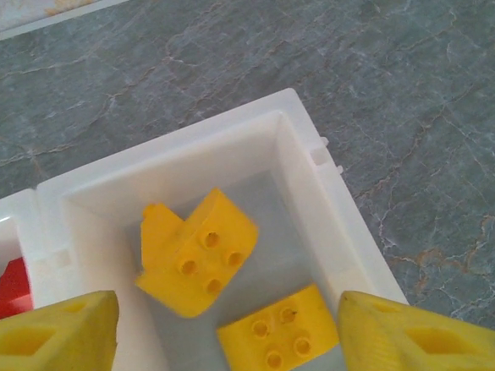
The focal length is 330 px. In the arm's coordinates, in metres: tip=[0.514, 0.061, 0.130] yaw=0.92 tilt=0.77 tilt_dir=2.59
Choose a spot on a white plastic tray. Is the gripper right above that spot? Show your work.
White plastic tray: pixel (261, 151)
Going straight down, the gripper lands at: (244, 298)
Offset right in the picture ~ 0.011 m
Offset up in the picture ~ 0.074 m
Picture right, in the arm's axes = (cos(yaw), sin(yaw)) = (cos(0.92), sin(0.92)) = (0.606, 0.796)
Picture up, in the arm's axes = (-sin(yaw), cos(yaw)) = (-0.796, 0.606)
Move = offset right * picture right + offset up * picture up = 0.011 * (0.606, 0.796) + 0.074 * (-0.796, 0.606) = (-0.052, 0.054) m
Target = tip + move = (0.514, 0.061) + (-0.052, 0.054) = (0.462, 0.115) m
Distance to move = sqrt((-0.052)**2 + 0.054**2) = 0.075 m
Lined up (within 0.02 m)? 0.075 >= 0.02, so no
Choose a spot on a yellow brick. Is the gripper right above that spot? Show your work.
Yellow brick: pixel (288, 333)
Going straight down, the gripper lands at: (244, 298)
Offset right in the picture ~ 0.024 m
Offset up in the picture ~ -0.017 m
Picture right, in the arm's axes = (cos(yaw), sin(yaw)) = (cos(0.92), sin(0.92)) = (0.606, 0.796)
Picture up, in the arm's axes = (-sin(yaw), cos(yaw)) = (-0.796, 0.606)
Move = offset right * picture right + offset up * picture up = 0.024 * (0.606, 0.796) + (-0.017) * (-0.796, 0.606) = (0.028, 0.009) m
Target = tip + move = (0.514, 0.061) + (0.028, 0.009) = (0.542, 0.070) m
Distance to move = sqrt(0.028**2 + 0.009**2) = 0.029 m
Lined up (within 0.02 m)? 0.029 >= 0.02, so no
